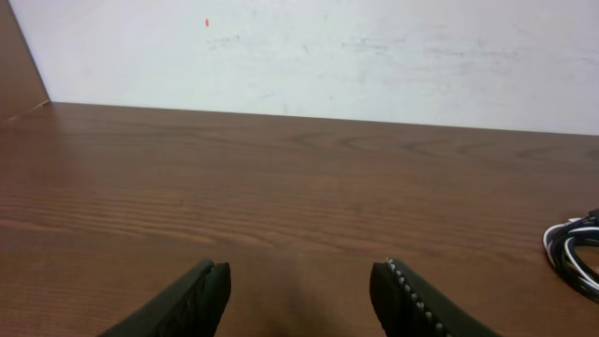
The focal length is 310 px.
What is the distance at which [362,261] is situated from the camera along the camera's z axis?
31.1cm

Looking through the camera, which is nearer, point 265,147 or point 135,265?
point 135,265

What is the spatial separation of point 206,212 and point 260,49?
33.1cm

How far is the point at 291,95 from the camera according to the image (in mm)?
593

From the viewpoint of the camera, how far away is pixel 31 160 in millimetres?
441

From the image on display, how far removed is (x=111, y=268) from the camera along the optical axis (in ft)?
0.95

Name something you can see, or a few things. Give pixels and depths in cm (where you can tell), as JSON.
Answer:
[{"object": "white wall", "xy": [309, 47], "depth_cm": 54.6}, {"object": "cables", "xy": [572, 252]}]

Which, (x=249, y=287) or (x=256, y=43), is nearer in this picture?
(x=249, y=287)

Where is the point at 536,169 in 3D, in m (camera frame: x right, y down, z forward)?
(0.376, 0.001, 0.482)

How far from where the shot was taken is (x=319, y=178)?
1.428ft

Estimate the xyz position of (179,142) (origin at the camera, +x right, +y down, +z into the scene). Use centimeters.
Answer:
(-20.5, -4.4, 50.7)

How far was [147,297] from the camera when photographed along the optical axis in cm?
26.7

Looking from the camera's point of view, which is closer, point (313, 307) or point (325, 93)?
point (313, 307)

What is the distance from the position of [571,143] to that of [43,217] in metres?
0.84

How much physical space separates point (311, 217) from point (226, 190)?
12.0cm

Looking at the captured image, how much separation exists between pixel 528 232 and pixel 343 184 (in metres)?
0.23

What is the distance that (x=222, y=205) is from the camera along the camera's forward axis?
376 millimetres

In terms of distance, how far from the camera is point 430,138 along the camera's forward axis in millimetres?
559
